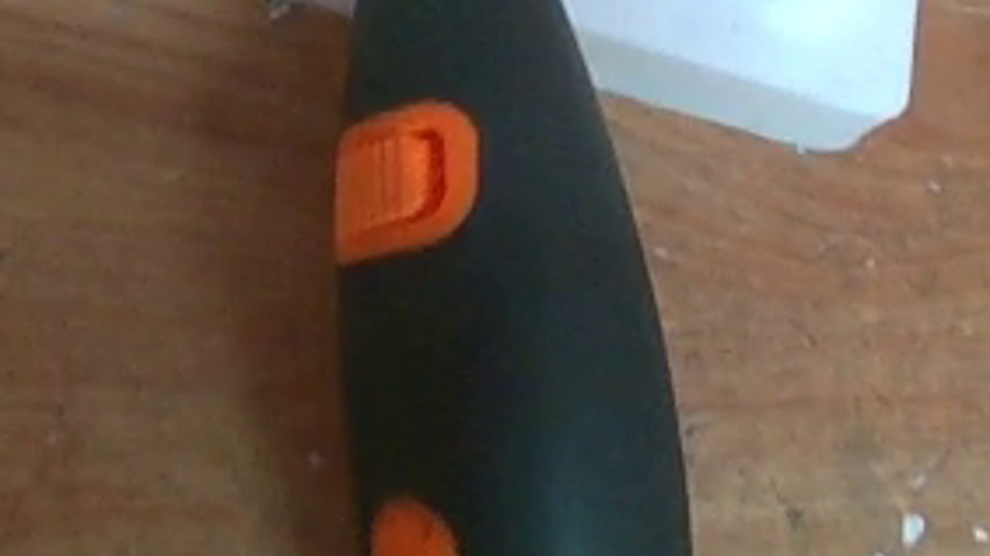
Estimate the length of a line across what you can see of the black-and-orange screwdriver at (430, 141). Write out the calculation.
True size ≈ 3.0 cm
Edges: (336, 156), (599, 115)
Size in the image = √((599 - 336)² + (156 - 115)²) = 266 px
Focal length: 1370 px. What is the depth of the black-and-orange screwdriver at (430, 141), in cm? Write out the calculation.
Distance from the camera = focal length × true size / size in the image = 1370 × 3.0 / 266 = 15.5 cm
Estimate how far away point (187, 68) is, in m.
0.18
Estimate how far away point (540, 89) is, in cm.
15.2
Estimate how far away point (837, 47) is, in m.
0.19
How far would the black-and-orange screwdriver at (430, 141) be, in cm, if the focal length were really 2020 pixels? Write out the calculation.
Distance from the camera = focal length × true size / size in the image = 2020 × 3.0 / 266 = 22.8 cm
